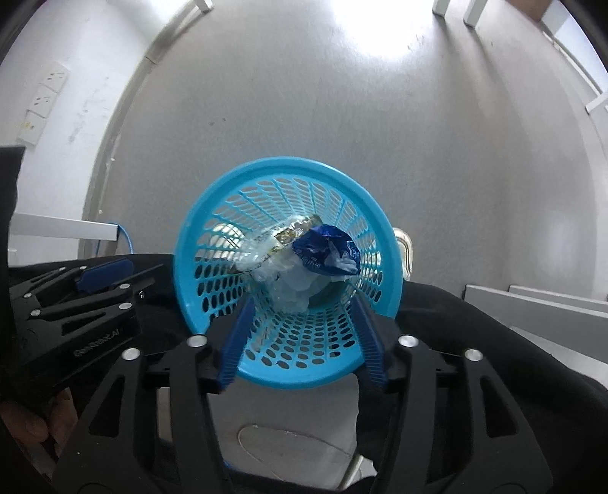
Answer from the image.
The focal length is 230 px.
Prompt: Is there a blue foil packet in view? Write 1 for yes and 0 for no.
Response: 1

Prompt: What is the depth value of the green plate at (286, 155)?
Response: Green plate not visible.

